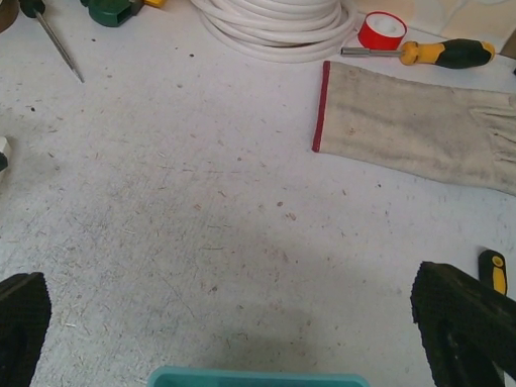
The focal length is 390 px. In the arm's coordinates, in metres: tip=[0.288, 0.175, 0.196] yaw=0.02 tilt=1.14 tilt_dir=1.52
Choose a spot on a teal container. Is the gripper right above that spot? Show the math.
Teal container: pixel (168, 381)
Spot straight below the gripper: (192, 370)
Offset right in the picture ~ -0.011 m
Offset up in the picture ~ -0.004 m
Picture right, in the arm's axes = (cos(yaw), sin(yaw)) = (cos(0.02), sin(0.02)) = (1.000, 0.020)
Picture up, in the arm's axes = (-sin(yaw), cos(yaw)) = (-0.020, 1.000)
Move = offset right * picture right + offset up * picture up = -0.011 * (1.000, 0.020) + (-0.004) * (-0.020, 1.000) = (-0.011, -0.004) m
Goal = tip + move = (0.288, 0.175) + (-0.011, -0.004) = (0.277, 0.171) m
Distance to move = sqrt((-0.011)**2 + (-0.004)**2) = 0.012 m
Lined up (within 0.02 m)? 0.012 < 0.02, so yes
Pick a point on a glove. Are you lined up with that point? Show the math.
Glove: pixel (452, 135)
Spot straight below the gripper: (192, 370)
Offset right in the picture ~ 0.236 m
Offset up in the picture ~ 0.206 m
Picture right, in the arm's axes = (cos(yaw), sin(yaw)) = (cos(0.02), sin(0.02)) = (1.000, 0.020)
Picture up, in the arm's axes = (-sin(yaw), cos(yaw)) = (-0.020, 1.000)
Move = offset right * picture right + offset up * picture up = 0.236 * (1.000, 0.020) + 0.206 * (-0.020, 1.000) = (0.232, 0.211) m
Goal = tip + move = (0.288, 0.175) + (0.232, 0.211) = (0.520, 0.386) m
Distance to move = sqrt(0.232**2 + 0.211**2) = 0.314 m
Lined up (within 0.02 m)? 0.314 >= 0.02, so no
